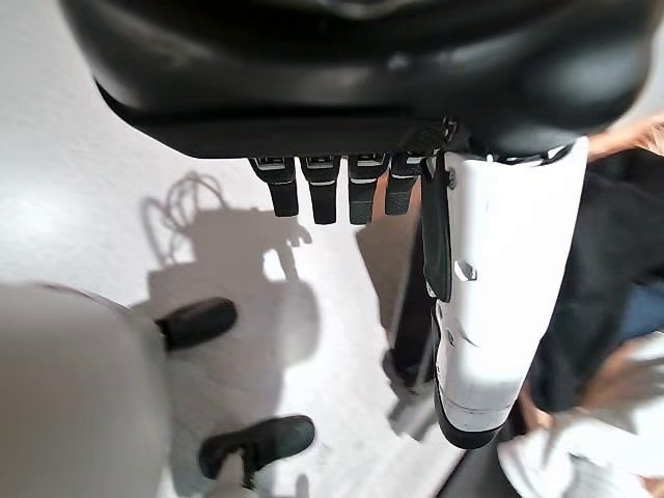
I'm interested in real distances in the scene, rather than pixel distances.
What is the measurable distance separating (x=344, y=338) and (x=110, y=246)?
408 mm

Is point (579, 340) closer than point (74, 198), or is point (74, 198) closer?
point (579, 340)

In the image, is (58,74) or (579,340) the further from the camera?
(58,74)

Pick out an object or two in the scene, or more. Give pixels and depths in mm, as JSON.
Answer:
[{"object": "dark cloth", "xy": [613, 269], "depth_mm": 355}]

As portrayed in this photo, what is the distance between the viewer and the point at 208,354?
536 mm

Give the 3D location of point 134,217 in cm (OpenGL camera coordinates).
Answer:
(-32.6, 3.8, -52.8)

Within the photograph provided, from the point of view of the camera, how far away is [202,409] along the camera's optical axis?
52.6cm

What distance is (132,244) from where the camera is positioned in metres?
0.522

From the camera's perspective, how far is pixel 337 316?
0.607 m

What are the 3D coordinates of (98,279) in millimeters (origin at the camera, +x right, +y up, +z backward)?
(-365, -57, -502)

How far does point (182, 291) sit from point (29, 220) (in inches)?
9.15

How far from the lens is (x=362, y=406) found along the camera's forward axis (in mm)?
602

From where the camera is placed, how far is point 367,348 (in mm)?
619

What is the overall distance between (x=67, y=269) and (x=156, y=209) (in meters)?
0.147

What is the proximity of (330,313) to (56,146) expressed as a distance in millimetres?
506

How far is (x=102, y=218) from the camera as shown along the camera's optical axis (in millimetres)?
515

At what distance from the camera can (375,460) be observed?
599 mm
